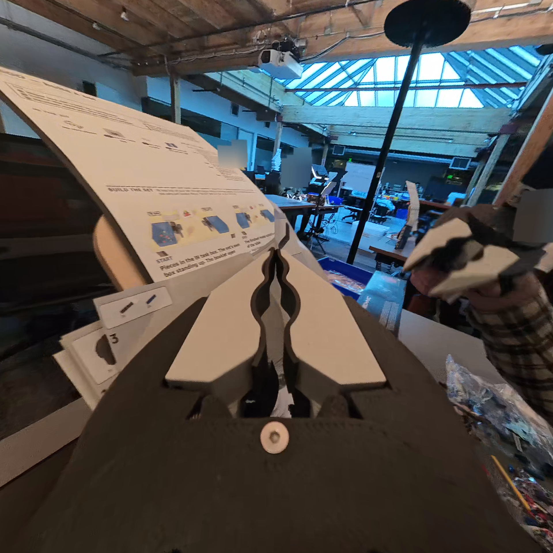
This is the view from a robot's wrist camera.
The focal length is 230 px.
> Depth of pixel (255, 183) minus depth of pixel (163, 180) (centimeters)?
Roughly 412.9 centimetres.
> Distance of pixel (341, 300) from the lens (centimeters)?
9.3 centimetres, roughly.
> Tell me which of pixel (179, 39) and pixel (547, 313) is more distant from the lens.
Pixel (179, 39) is further.
> Estimate the distance from the camera to pixel (250, 219). Answer in centimeters.
I'd say 35.0 centimetres.
> Pixel (236, 50) is how far from the camera (centimeters)?
It's 444.0 centimetres away.
